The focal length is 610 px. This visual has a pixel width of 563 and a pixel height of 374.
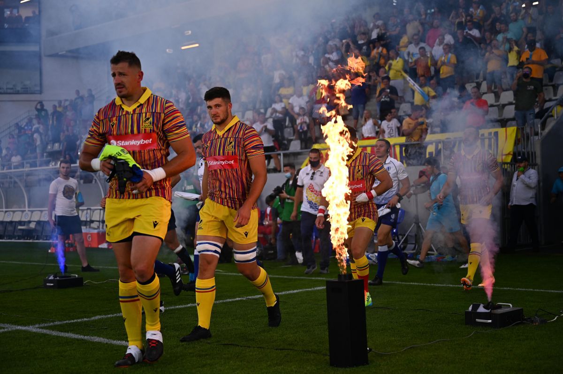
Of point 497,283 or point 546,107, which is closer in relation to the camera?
point 497,283

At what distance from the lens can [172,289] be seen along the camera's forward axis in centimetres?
832

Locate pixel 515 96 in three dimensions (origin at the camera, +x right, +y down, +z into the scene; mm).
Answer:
(5291, -2050, 13852)

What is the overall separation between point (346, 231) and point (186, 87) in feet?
54.1

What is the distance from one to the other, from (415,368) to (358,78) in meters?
3.37

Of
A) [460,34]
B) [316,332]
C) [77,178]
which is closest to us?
[316,332]

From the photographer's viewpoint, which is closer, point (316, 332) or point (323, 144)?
point (316, 332)

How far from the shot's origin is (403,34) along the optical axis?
16453 mm

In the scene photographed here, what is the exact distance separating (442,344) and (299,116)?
1258cm

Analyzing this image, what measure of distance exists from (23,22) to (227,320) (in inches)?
689

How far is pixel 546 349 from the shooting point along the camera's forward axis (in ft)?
14.4

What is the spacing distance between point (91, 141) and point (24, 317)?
9.59 ft

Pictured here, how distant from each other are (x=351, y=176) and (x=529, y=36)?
31.2 ft

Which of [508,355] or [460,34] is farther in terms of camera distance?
[460,34]

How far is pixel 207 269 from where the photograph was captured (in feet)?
16.9

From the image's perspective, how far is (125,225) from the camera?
432cm

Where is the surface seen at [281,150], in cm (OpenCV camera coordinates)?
(-1, -101, 1709)

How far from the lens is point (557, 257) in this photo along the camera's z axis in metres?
11.4

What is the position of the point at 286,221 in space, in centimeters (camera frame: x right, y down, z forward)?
(10, 68, 1210)

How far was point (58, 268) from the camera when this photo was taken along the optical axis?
40.4 ft

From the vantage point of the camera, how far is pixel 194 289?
7957mm

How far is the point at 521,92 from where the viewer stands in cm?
1366

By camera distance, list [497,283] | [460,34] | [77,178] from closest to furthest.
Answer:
[497,283] → [460,34] → [77,178]
